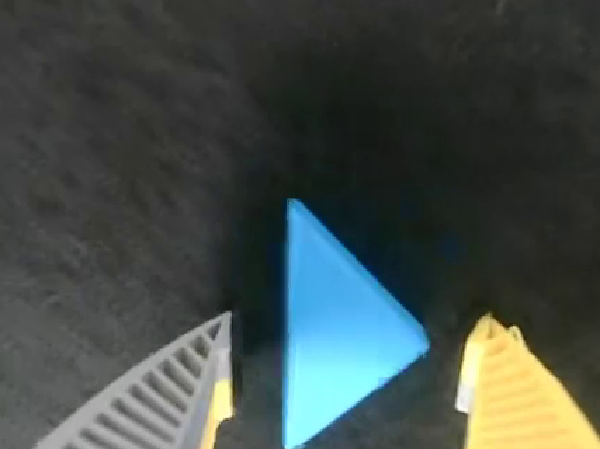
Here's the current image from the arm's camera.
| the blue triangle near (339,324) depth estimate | 11 centimetres |
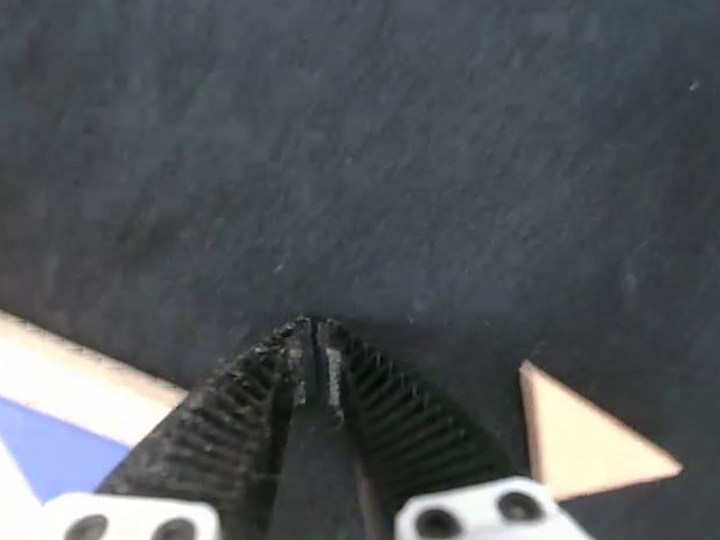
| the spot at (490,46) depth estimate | 12 centimetres |
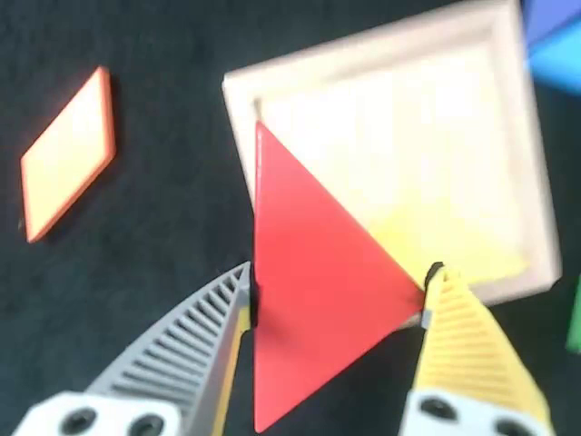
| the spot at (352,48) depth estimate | 17 centimetres |
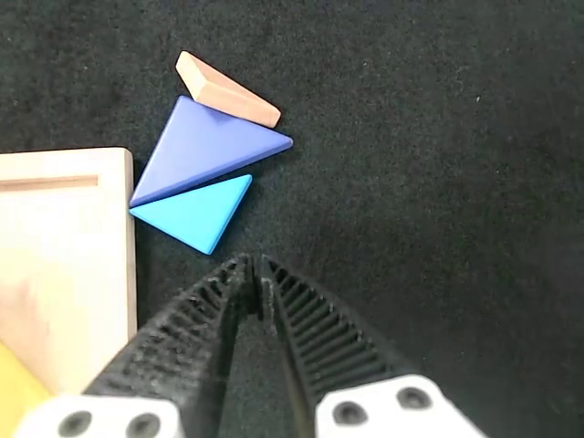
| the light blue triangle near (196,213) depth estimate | 16 centimetres |
